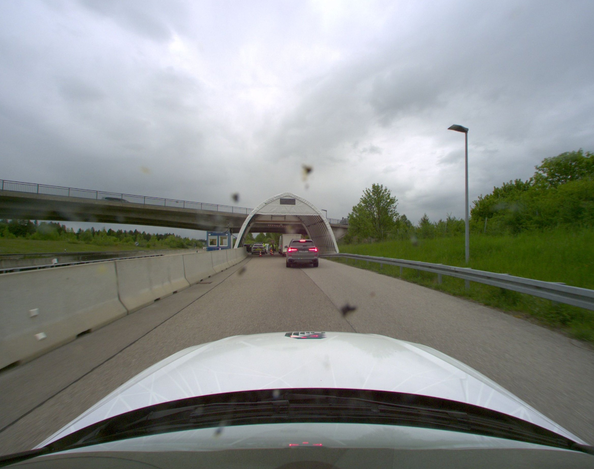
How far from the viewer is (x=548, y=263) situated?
728 centimetres

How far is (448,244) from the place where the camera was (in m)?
11.4

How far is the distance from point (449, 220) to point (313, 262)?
56.6 feet

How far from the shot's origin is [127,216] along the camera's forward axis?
34410 millimetres

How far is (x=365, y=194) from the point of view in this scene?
4189 centimetres

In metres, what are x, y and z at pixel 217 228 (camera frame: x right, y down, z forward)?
(-14.90, -1.20, 46.69)

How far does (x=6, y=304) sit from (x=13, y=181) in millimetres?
36276

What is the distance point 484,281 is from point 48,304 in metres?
8.57

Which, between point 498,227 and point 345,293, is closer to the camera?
point 345,293

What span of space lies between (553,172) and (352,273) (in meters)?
20.9

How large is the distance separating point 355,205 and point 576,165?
72.2 ft

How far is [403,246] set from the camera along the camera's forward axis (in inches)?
650

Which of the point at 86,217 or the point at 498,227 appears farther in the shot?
the point at 86,217

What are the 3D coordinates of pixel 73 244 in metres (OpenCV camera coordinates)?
(-72.05, 3.34, 81.14)

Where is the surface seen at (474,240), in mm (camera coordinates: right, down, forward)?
(8390, 297, 11510)

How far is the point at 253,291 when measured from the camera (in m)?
7.50

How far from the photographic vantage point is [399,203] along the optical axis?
4030cm

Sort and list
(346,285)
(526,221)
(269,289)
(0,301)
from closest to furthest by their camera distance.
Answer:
(0,301)
(269,289)
(346,285)
(526,221)

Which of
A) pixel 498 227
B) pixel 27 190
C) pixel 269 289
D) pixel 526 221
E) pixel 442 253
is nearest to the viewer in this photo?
pixel 269 289

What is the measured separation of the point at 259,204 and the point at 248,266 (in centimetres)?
1022

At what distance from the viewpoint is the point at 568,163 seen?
19.7 m

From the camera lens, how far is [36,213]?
108 feet

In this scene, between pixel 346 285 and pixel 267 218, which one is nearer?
pixel 346 285
